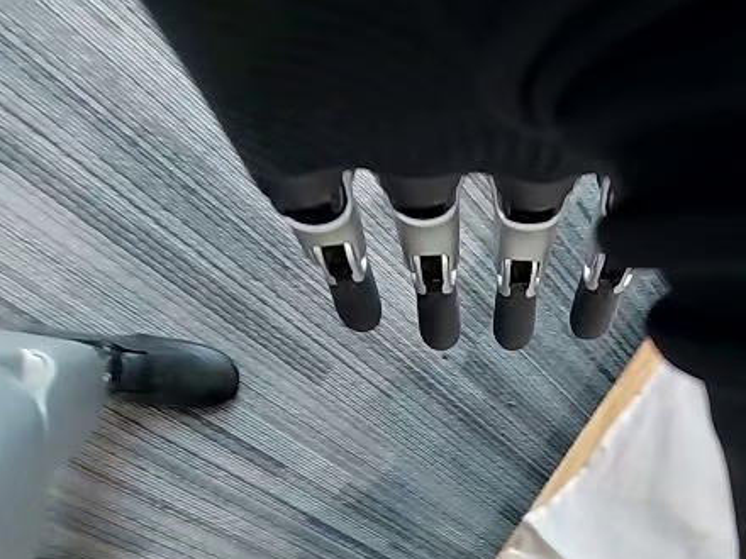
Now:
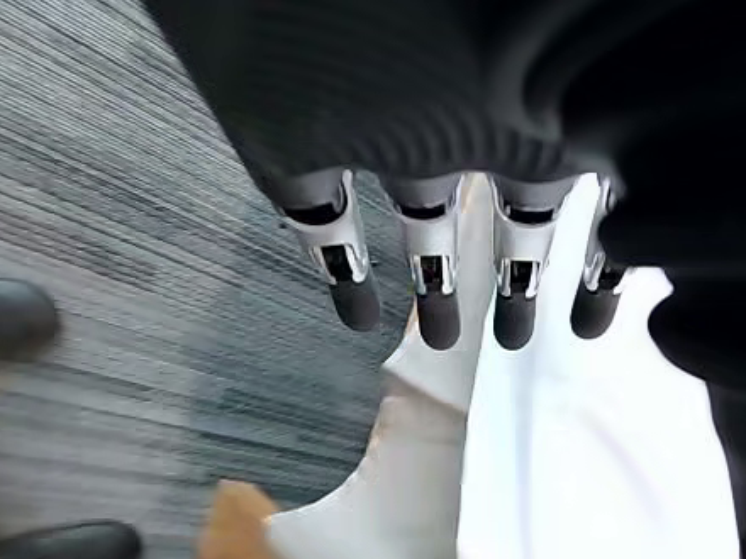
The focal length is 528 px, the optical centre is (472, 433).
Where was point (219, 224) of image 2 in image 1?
[394, 344]
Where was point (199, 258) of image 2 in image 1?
[367, 367]
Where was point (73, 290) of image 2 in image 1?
[257, 369]
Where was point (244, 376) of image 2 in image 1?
[366, 475]
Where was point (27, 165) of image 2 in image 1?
[264, 263]
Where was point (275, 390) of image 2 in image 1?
[386, 495]
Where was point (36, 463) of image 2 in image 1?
[163, 507]
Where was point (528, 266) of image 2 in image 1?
on the gripper
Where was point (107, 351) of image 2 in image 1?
[262, 425]
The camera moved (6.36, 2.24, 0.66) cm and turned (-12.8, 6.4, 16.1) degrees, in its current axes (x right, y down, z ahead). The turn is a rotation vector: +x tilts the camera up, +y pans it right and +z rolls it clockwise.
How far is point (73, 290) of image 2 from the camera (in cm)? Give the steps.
Same point in image 1: (257, 369)
Lens distortion: small
Without the rotation = (257, 369) rotated by (12.8, -6.4, -16.1) degrees = (146, 317)
Parallax in x = 146 - 73 = 73 px
Pixels from centre = 146 - 472 = -326 px
Depth = (focal length * move right - pixels from centre * move ahead) / parallax = (528 * 6.36 - (-326) * 0.66) / 73 = (3358.08 - (-215.16)) / 73 = 3573.24 / 73 = 48.9 cm
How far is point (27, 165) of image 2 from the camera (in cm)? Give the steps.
Same point in image 1: (264, 263)
Lens distortion: small
Without the rotation = (264, 263) rotated by (12.8, -6.4, -16.1) degrees = (105, 194)
Parallax in x = 105 - 27 = 78 px
Pixels from centre = 105 - 472 = -367 px
Depth = (focal length * move right - pixels from centre * move ahead) / parallax = (528 * 6.36 - (-367) * 0.66) / 78 = (3358.08 - (-242.22)) / 78 = 3600.3 / 78 = 46.2 cm
